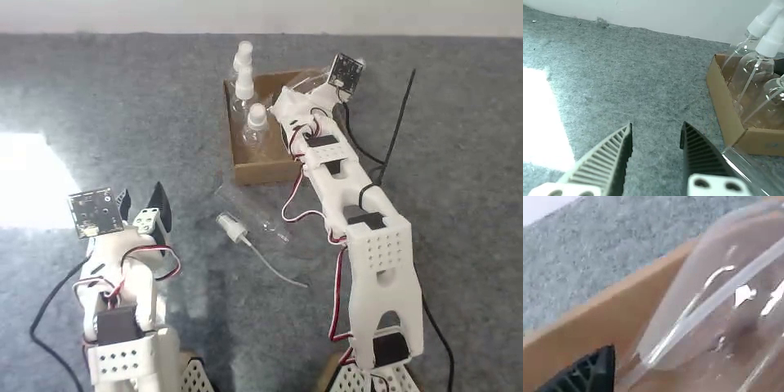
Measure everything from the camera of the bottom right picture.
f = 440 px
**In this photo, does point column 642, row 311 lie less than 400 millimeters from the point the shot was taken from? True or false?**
true

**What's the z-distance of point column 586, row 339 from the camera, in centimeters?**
18 centimeters

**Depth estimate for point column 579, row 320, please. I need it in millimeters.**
169 millimeters

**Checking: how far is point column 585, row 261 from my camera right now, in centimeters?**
27 centimeters

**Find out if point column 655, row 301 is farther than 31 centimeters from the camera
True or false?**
false

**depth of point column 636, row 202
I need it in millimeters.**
277 millimeters

